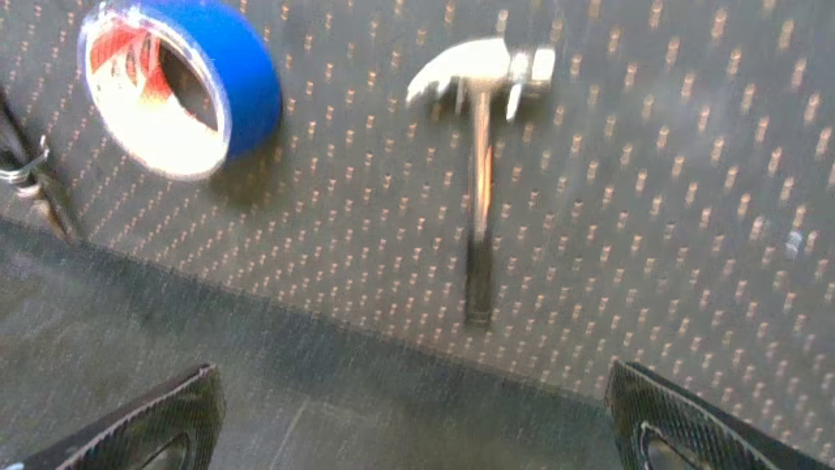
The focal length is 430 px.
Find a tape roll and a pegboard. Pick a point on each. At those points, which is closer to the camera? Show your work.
Tape roll: at (128, 98), depth ~ 25.3 cm
Pegboard: at (666, 174), depth ~ 22.1 cm
Depths: 22.1 < 25.3
Answer: pegboard
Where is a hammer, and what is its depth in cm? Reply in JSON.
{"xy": [485, 69], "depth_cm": 21.3}
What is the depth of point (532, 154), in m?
0.236
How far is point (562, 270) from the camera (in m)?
0.277
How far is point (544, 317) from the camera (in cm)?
30.5
